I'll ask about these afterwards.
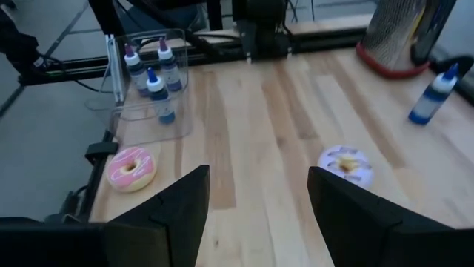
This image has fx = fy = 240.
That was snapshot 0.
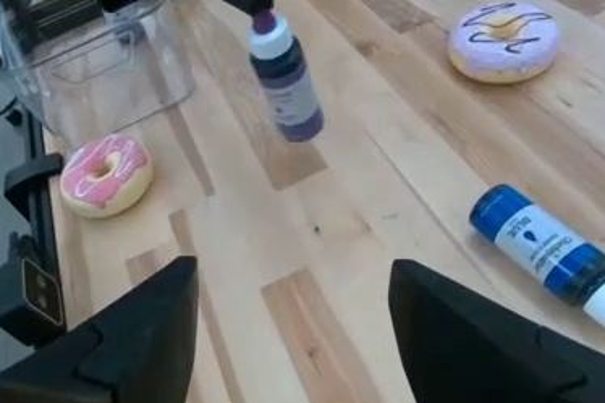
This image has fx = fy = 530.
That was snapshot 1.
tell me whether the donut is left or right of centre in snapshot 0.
Left

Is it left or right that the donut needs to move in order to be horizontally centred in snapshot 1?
Left

